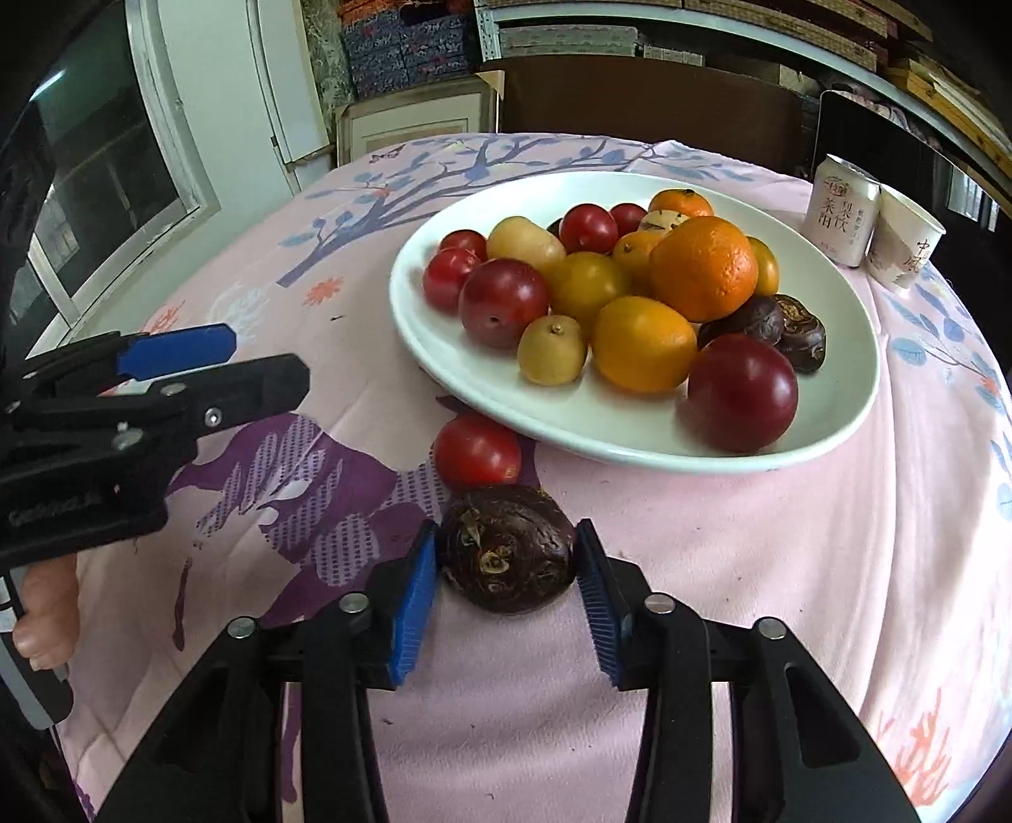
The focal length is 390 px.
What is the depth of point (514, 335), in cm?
15.6
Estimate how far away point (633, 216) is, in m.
0.201
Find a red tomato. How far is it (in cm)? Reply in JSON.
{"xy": [478, 451], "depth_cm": 12.4}
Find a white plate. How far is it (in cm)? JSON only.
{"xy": [842, 380], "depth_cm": 13.0}
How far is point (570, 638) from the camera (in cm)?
10.9
